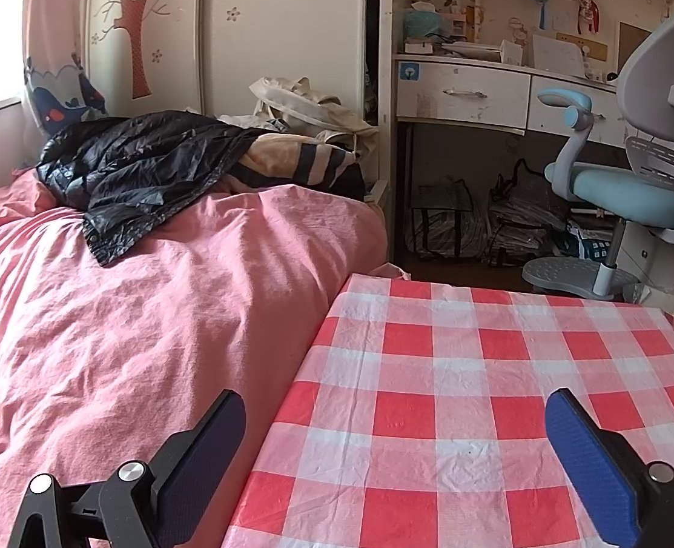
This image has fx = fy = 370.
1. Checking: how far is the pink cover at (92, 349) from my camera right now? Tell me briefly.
Its depth is about 320 millimetres.
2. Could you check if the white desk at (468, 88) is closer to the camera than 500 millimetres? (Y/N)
N
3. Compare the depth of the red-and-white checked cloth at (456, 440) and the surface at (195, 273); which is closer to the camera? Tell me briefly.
The red-and-white checked cloth at (456, 440), it seems.
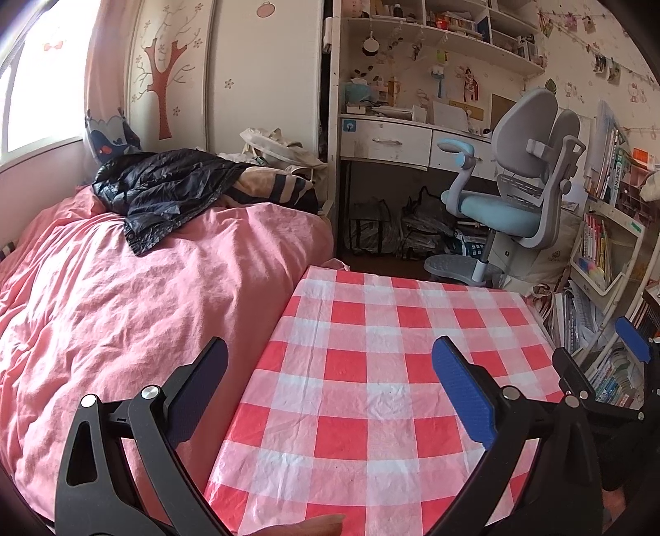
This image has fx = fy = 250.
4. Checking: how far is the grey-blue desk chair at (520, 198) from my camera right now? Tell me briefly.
Its depth is about 608 millimetres.
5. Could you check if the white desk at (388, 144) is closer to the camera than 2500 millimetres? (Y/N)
Y
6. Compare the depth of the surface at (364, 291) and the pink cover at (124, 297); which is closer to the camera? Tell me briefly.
The pink cover at (124, 297), it seems.
